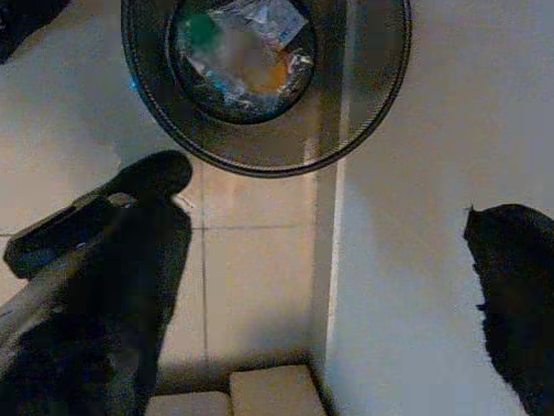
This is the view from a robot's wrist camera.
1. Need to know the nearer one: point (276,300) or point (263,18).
point (263,18)
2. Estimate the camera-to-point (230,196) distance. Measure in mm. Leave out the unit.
807
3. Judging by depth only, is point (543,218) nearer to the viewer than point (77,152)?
yes
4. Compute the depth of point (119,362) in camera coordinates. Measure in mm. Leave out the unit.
67
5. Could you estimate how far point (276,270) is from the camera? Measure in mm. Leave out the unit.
887
